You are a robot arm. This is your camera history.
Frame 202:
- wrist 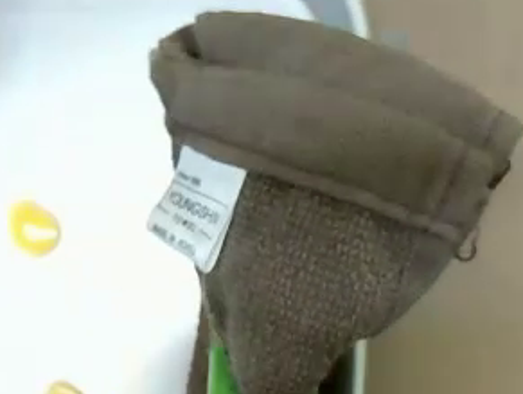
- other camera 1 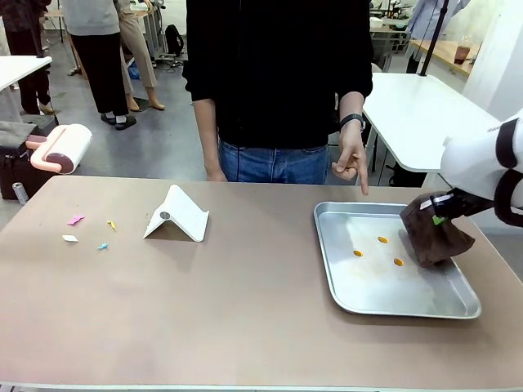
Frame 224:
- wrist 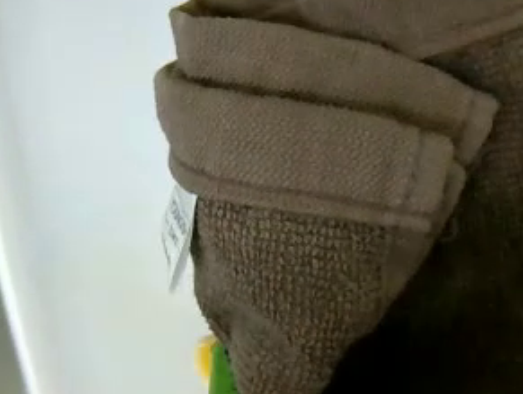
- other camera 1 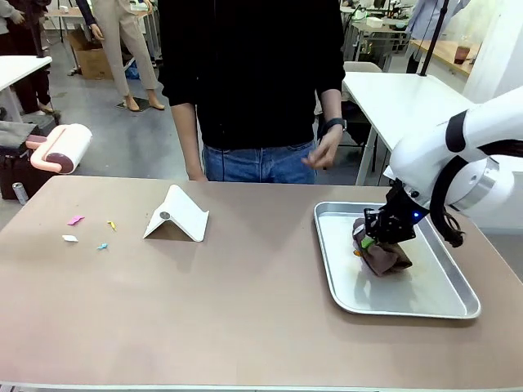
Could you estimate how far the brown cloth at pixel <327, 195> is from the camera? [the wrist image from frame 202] Somewhere near 11.7 cm.
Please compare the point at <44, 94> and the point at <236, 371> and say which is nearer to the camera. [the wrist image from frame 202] The point at <236, 371>, it seems.
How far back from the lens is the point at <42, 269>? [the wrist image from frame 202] Around 25.0 cm.
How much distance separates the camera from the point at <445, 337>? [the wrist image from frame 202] Estimated at 24.8 cm.
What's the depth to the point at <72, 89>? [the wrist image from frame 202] The point at <72, 89> sits about 25.2 cm away.
